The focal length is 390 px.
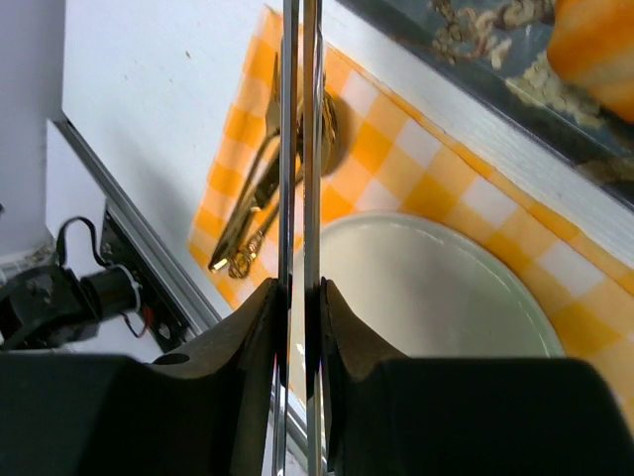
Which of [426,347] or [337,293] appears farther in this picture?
[426,347]

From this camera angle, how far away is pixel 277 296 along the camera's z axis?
124 millimetres

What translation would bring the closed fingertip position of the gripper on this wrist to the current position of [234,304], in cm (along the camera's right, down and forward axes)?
(-7.4, 4.2, 22.6)

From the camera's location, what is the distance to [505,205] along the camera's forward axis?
0.654 ft

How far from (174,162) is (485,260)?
1.051ft

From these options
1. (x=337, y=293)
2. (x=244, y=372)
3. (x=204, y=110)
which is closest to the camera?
(x=244, y=372)

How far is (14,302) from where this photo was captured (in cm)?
39.3

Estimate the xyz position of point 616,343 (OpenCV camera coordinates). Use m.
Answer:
(0.143, 0.048, 0.183)

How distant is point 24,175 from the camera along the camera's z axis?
631 millimetres

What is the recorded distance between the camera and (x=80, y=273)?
1.999ft

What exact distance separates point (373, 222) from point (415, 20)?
11.7cm

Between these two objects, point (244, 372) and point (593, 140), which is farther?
point (593, 140)

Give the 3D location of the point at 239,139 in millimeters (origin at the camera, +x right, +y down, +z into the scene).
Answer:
(-63, -84, 311)

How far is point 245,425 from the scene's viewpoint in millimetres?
69

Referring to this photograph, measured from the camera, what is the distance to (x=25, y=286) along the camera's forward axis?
0.401m

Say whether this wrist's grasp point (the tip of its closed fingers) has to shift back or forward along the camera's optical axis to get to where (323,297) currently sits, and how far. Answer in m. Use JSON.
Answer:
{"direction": "back", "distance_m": 0.030}

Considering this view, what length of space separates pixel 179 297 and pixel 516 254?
36.6cm

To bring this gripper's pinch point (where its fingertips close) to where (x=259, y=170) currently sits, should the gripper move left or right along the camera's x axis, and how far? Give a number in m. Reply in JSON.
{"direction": "left", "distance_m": 0.041}

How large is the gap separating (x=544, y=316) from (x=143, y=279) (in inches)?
17.49

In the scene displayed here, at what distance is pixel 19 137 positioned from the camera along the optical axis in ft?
1.917

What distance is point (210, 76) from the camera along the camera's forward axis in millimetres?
335

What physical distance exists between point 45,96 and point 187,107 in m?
0.356

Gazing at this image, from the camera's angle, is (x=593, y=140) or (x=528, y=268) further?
(x=528, y=268)

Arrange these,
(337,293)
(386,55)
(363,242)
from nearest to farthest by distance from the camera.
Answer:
(337,293) → (386,55) → (363,242)

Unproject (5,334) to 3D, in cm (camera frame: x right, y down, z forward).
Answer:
(-31.5, 9.2, 38.8)

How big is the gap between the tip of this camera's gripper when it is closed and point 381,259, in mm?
116

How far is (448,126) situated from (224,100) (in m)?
0.199
